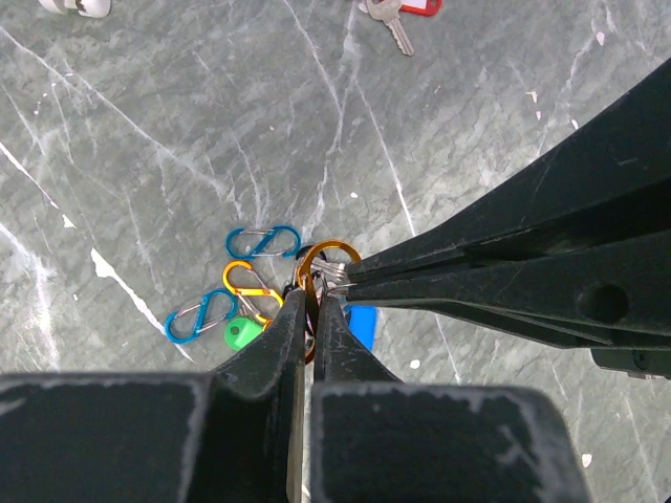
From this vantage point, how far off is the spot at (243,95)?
290mm
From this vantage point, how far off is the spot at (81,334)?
272mm
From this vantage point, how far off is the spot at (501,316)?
136mm
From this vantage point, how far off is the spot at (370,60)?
302mm
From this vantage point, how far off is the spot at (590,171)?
83mm
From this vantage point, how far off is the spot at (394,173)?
303mm
